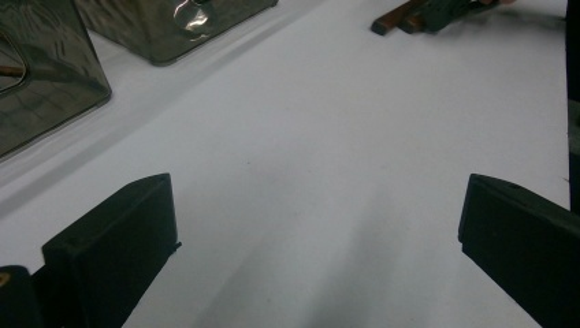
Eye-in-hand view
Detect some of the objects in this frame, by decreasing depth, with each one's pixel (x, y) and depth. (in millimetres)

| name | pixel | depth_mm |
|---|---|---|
| transparent plastic container | [160, 32] | 192 |
| transparent plastic container | [51, 71] | 146 |

